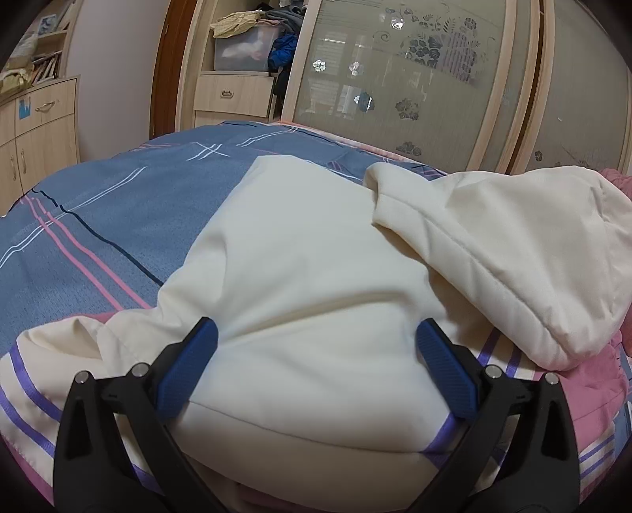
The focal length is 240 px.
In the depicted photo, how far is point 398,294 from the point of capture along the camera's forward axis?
0.108m

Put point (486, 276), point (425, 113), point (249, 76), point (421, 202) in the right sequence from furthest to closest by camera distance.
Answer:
point (249, 76) > point (425, 113) > point (421, 202) > point (486, 276)

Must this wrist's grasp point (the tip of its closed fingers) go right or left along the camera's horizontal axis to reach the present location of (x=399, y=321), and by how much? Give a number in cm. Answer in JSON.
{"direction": "right", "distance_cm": 3.8}

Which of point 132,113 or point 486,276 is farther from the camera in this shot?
point 132,113

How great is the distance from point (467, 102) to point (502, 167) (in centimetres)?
33.1

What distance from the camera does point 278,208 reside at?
13.2cm

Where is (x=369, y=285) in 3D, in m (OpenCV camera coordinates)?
(0.024, 0.015, 0.109)

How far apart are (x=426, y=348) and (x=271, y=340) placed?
67 mm

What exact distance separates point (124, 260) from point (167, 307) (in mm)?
87

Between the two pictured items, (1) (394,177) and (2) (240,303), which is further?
(1) (394,177)

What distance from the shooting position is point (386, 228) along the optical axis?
0.421 feet

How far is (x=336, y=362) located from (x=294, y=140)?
605 millimetres

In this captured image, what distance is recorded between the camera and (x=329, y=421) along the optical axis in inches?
2.97

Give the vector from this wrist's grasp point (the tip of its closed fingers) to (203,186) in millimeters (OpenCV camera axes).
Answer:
(-134, -112, 128)

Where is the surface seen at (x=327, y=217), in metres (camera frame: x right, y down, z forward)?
(0.005, -0.018, 0.130)

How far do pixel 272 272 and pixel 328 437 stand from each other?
7.5 centimetres

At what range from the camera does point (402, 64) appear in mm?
689

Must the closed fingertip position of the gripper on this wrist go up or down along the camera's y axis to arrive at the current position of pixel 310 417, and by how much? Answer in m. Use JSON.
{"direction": "down", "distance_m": 0.027}

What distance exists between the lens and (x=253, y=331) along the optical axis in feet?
0.335

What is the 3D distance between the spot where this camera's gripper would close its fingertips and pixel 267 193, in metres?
0.076

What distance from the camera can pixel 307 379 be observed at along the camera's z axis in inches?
3.43

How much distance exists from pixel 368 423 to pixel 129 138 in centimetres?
237.1

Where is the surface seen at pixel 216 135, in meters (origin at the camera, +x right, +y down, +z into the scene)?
(-0.250, -0.288, 0.519)

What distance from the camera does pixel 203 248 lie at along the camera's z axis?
12.1cm

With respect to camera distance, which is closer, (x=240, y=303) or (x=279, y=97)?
(x=240, y=303)

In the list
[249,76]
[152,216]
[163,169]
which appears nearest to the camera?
[152,216]

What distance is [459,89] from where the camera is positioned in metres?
0.678
